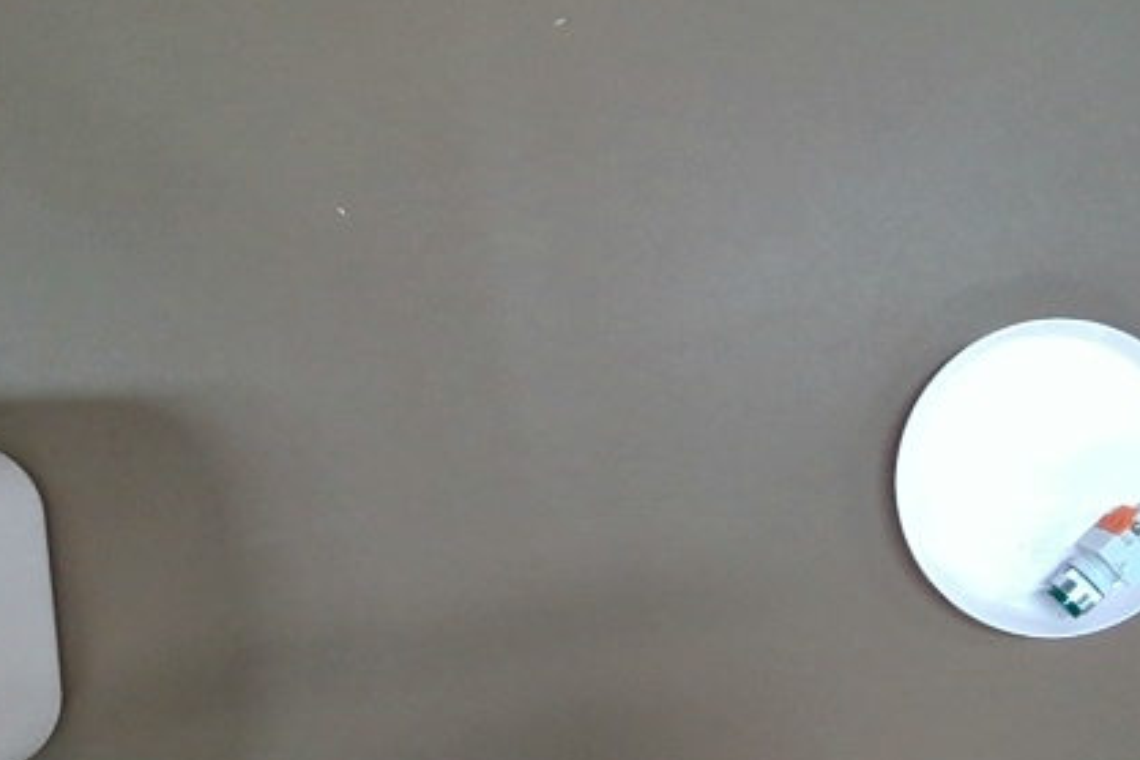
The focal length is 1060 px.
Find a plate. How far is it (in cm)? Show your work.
Pixel: (1056, 419)
Endpoints: (1056, 321), (1056, 638)
Span in the image = 638 - 321 = 317 px
True span ~ 18.5 cm
Depth = focal length * true span / span in the image = 1060 * 18.5 / 317 = 61.9 cm
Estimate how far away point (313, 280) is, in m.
0.62
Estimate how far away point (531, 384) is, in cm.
62.5
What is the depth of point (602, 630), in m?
0.64
